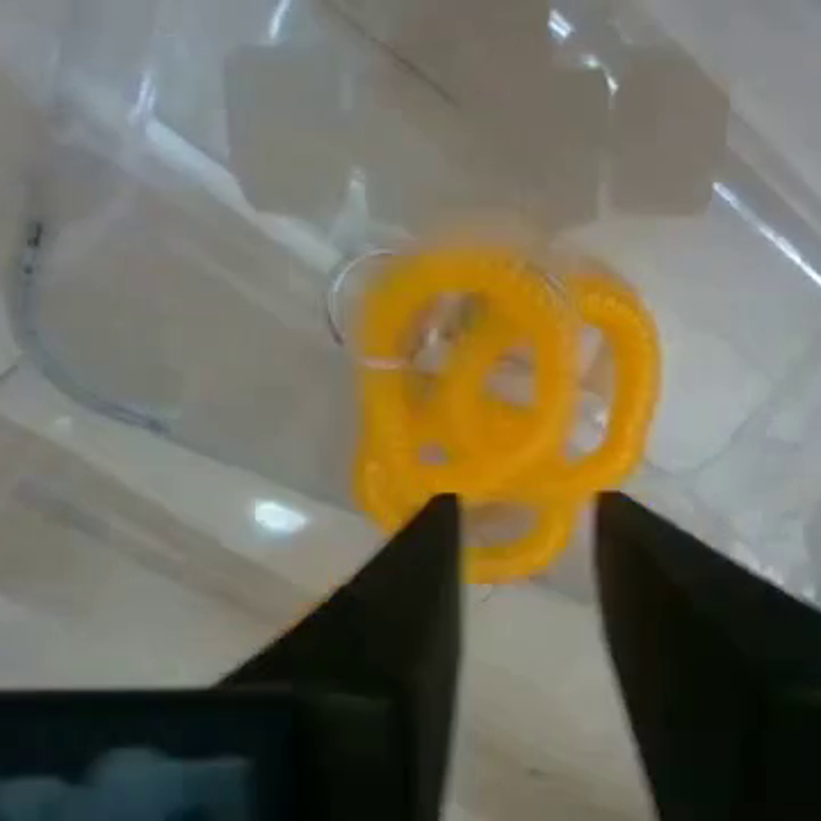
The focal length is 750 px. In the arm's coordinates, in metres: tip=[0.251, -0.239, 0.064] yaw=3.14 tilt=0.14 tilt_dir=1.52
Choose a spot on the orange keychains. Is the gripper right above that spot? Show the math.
Orange keychains: pixel (498, 407)
Where the gripper would land: (521, 357)
Offset right in the image ≈ -0.005 m
Offset up in the image ≈ -0.012 m
Image right, in the arm's axes = (cos(yaw), sin(yaw)) = (cos(3.14), sin(3.14)) = (-1.000, 0.002)
Image up, in the arm's axes = (-sin(yaw), cos(yaw)) = (-0.002, -1.000)
Move = offset right * image right + offset up * image up = -0.005 * (-1.000, 0.002) + (-0.012) * (-0.002, -1.000) = (0.005, 0.012) m
Target = tip + move = (0.251, -0.239) + (0.005, 0.012) = (0.256, -0.227) m
Length of the move = sqrt(0.005^2 + 0.012^2) = 0.013 m
Lined up (within 0.02 m)? 0.013 < 0.02, so yes
